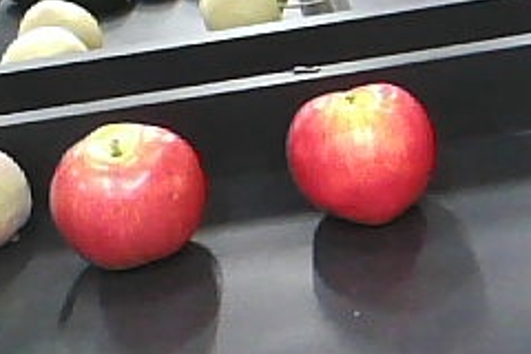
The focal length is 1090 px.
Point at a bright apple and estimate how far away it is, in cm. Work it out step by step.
Pixel: (129, 189)
Opposite edges: (55, 218), (202, 169)
Apparent size = √((202 − 55)² + (218 − 169)²) = 155 px
Physical size ≈ 9.8 cm
Depth = focal length × physical size ÷ apparent size = 1090 × 9.8 ÷ 155 = 68.9 cm
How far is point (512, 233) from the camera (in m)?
0.711
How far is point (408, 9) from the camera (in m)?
0.921
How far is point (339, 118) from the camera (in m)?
0.716
